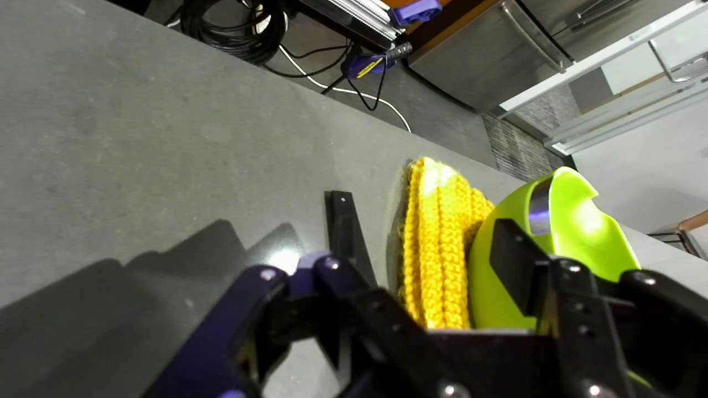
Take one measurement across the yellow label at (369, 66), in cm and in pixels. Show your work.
True span ≈ 5.1 cm
Edges: (356, 78), (380, 58)
Span in pixels = sqrt((380 - 356)^2 + (78 - 58)^2) = 31 px
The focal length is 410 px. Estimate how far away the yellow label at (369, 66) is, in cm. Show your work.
Distance from the camera = focal length * true span / span in pixels = 410 * 5.1 / 31 = 67.5 cm
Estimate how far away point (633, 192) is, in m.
3.73
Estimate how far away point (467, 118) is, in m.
2.88
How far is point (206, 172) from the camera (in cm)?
20.3
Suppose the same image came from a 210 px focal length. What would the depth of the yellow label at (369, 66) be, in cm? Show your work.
Distance from the camera = focal length * true span / span in pixels = 210 * 5.1 / 31 = 34.5 cm
